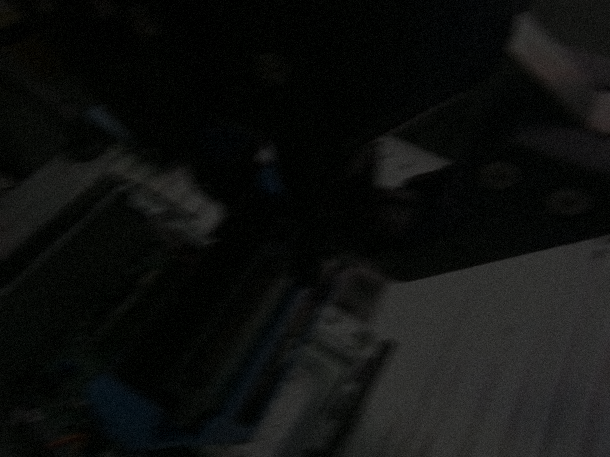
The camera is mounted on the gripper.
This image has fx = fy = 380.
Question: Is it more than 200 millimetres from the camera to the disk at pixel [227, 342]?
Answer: no

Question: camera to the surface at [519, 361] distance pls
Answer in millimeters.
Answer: 488 millimetres

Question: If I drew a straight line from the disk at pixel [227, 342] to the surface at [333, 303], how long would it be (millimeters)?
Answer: 404 millimetres

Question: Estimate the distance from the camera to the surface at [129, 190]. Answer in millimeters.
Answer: 422 millimetres

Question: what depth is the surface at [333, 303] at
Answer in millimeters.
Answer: 511 millimetres

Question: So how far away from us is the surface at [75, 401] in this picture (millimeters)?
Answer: 445 millimetres

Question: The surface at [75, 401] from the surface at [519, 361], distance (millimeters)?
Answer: 555 millimetres

